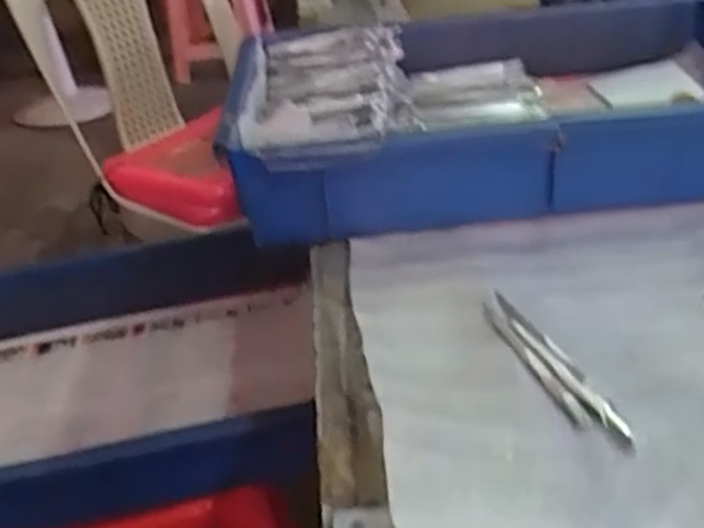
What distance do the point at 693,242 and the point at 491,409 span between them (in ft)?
0.651

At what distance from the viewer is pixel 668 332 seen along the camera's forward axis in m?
0.416

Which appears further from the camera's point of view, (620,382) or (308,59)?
(308,59)

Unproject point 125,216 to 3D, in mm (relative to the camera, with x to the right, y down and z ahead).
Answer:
(-354, -74, 1270)

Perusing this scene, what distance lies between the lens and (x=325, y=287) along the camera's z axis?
0.480 m

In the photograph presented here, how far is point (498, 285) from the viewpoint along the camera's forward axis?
0.465 m

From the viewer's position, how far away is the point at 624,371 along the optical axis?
387 millimetres

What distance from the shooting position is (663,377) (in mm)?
382

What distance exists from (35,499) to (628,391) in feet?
1.311

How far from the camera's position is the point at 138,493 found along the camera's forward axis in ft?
1.855

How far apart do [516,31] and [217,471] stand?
1.525ft

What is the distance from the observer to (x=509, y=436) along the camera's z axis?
354mm

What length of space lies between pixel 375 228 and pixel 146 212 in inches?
29.97

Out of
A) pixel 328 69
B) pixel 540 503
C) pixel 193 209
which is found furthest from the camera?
pixel 193 209

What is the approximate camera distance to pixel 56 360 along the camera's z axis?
0.741 m

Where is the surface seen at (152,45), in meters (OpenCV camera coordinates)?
(-0.357, -0.391, 1.447)

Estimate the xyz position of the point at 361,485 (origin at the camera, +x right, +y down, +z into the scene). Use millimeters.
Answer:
(4, 96, 346)

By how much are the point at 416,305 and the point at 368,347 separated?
5.6 cm

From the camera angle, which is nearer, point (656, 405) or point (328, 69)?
point (656, 405)

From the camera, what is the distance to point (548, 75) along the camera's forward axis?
762 millimetres

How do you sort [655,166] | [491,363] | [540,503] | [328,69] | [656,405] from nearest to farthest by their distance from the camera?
[540,503] < [656,405] < [491,363] < [655,166] < [328,69]

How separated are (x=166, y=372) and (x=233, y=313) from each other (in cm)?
10.5

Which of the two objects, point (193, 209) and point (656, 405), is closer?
point (656, 405)
